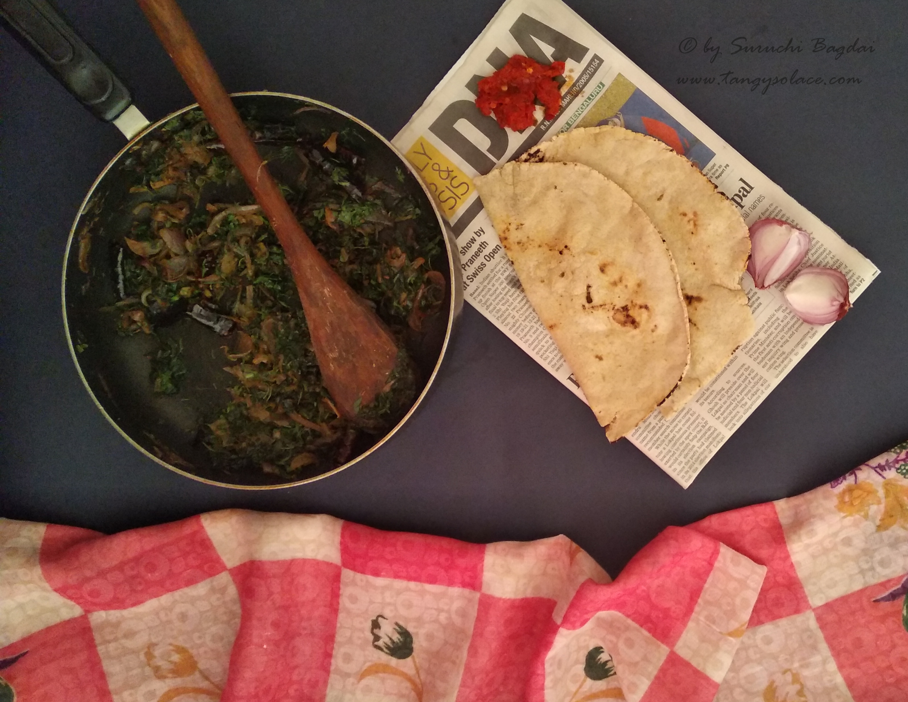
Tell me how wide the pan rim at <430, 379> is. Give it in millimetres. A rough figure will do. That'd be about 228 mm.
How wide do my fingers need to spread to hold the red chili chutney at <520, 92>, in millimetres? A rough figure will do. Around 44 mm across.
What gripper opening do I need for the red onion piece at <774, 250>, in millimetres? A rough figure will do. About 42 mm, judging by the image.
